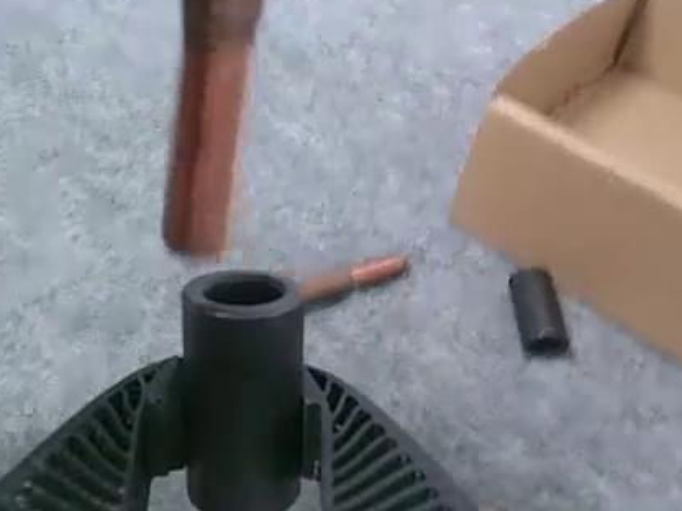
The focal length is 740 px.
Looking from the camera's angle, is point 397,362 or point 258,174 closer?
point 397,362

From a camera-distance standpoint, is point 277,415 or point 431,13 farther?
point 431,13

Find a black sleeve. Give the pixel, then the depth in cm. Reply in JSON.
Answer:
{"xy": [236, 349], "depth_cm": 11.3}

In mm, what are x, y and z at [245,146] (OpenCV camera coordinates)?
(-47, -54, 360)

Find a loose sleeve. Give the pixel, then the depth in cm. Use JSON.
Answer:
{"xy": [540, 310], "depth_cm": 30.2}

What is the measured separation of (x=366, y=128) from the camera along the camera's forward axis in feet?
1.256

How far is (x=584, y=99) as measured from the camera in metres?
0.419

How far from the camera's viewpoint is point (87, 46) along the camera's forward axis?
394 mm

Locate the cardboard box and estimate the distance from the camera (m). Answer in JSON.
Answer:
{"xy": [628, 210], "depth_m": 0.286}

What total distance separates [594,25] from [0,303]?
1.005 feet

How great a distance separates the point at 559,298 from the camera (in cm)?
32.6

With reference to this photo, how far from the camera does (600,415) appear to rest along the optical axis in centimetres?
29.2

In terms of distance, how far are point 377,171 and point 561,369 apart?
0.414ft

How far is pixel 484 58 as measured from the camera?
43.9 centimetres

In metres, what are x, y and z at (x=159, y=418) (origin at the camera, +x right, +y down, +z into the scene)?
(-0.029, 0.026, 0.115)

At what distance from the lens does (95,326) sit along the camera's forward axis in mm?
281

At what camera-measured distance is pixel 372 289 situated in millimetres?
315

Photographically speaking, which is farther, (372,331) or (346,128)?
(346,128)

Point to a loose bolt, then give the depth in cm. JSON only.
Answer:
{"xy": [350, 280], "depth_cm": 30.6}

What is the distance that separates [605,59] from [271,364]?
37.1 centimetres

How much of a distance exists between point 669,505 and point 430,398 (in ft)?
0.293
